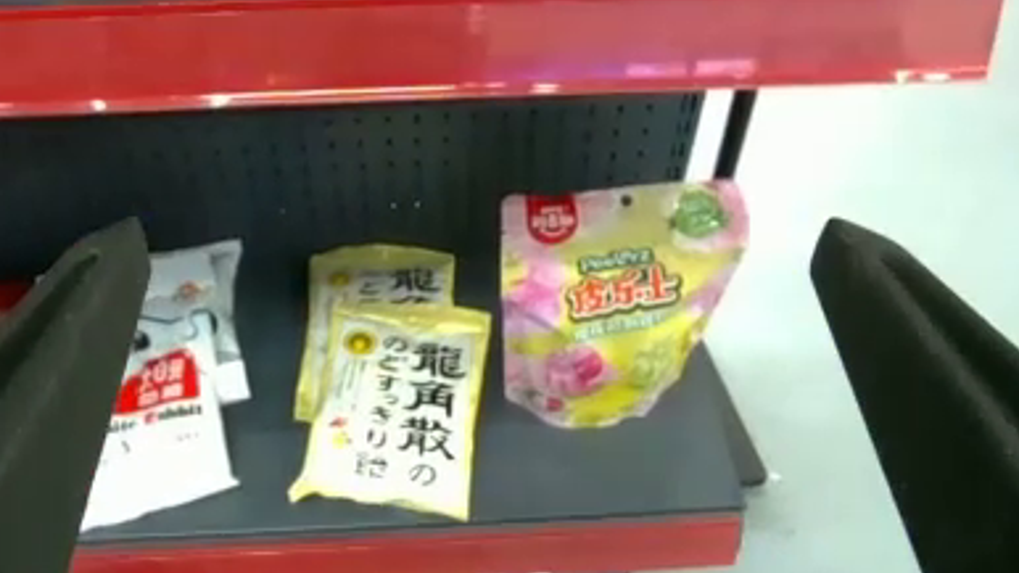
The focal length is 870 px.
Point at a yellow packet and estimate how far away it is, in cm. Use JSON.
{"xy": [413, 400], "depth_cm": 67.7}
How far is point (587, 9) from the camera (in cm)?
32.2
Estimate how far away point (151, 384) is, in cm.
66.7
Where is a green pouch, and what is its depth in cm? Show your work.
Pixel: (626, 307)
Edge pixels: (503, 309), (717, 302)
Span in pixels = √((717 - 503)² + (309 - 302)²) = 214 px
True span ≈ 16.5 cm
Distance from the camera = focal length × true span / span in pixels = 870 × 16.5 / 214 = 67.1 cm
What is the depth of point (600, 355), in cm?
64.8
